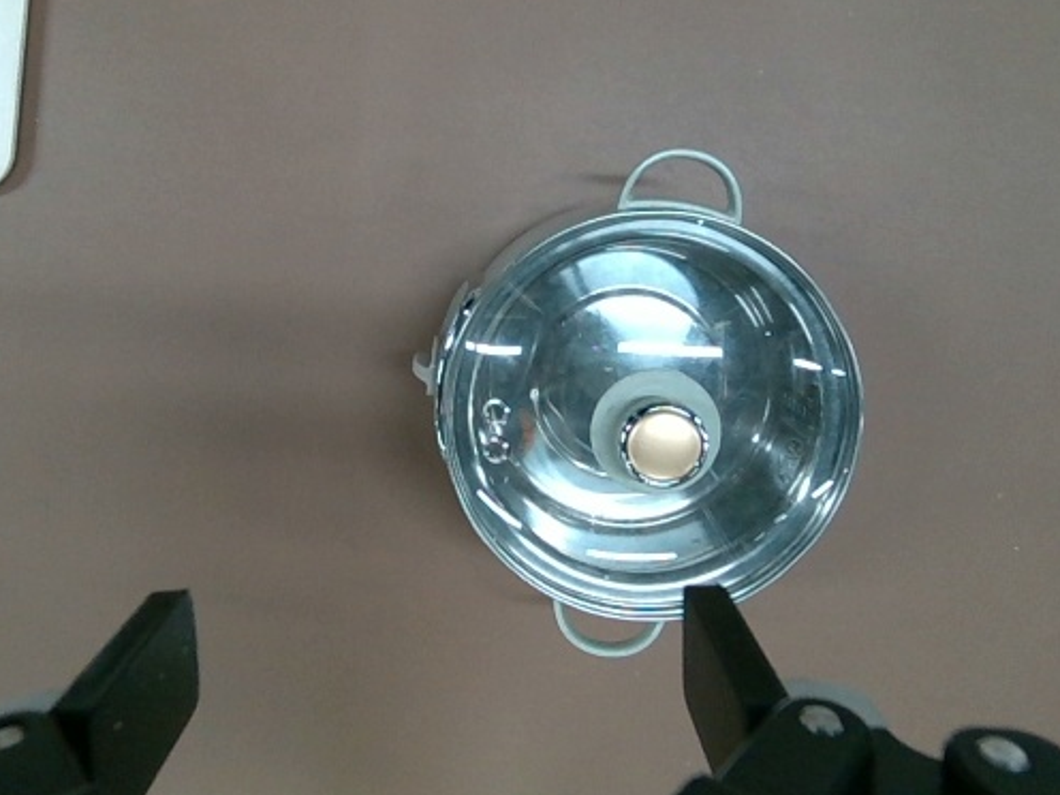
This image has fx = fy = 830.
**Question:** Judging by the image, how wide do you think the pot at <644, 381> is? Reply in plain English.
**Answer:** My estimate is 24.3 cm.

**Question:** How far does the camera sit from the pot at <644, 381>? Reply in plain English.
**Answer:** It's roughly 44.2 cm from the lens.

